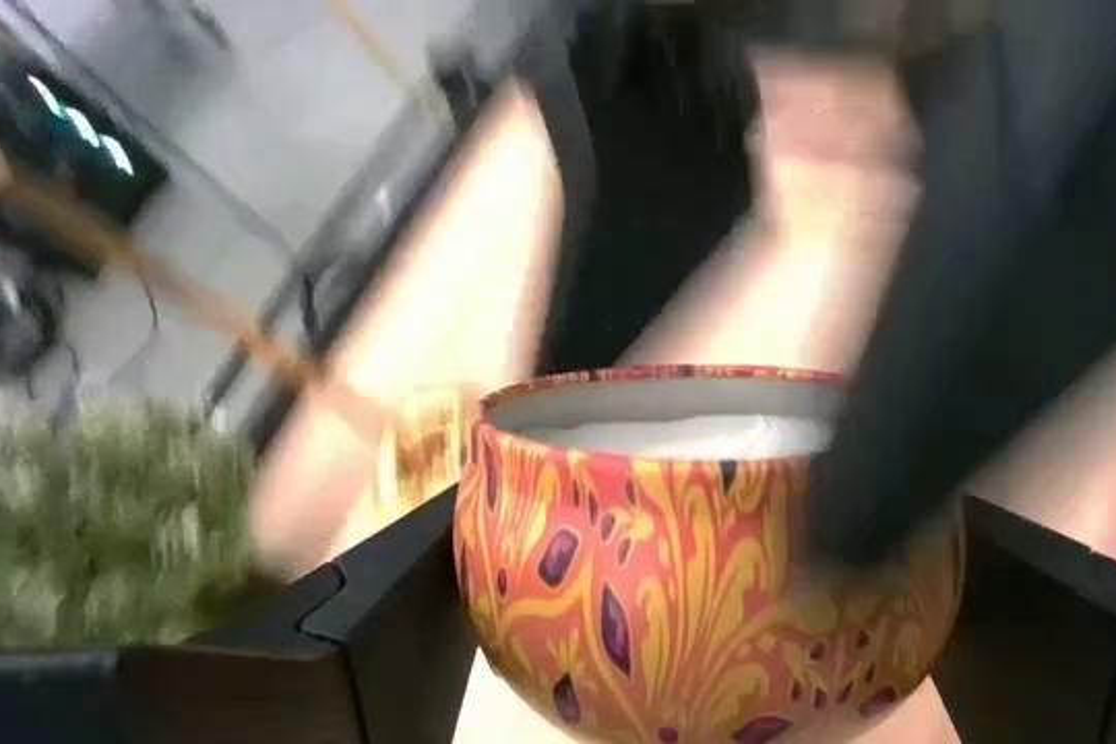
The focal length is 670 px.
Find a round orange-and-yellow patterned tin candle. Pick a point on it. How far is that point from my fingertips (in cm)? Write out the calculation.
Where the fingertips would meet: at (679, 495), depth ~ 11.0 cm
Round orange-and-yellow patterned tin candle: at (695, 559), depth ~ 6.1 cm
Ahead = object depth - fingertip depth = 6.1 - 11.0 = -4.9 cm
Right of the fingertips ~ -0.3 cm
Down from the fingertips ~ -0.3 cm
Distance = sqrt(ahead**2 + right**2 + down**2) = sqrt((-4.9)**2 + (-0.3)**2 + (-0.3)**2) = 4.9 cm
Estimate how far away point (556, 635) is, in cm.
6.7
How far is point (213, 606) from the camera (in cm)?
34.3
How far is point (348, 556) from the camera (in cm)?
7.6
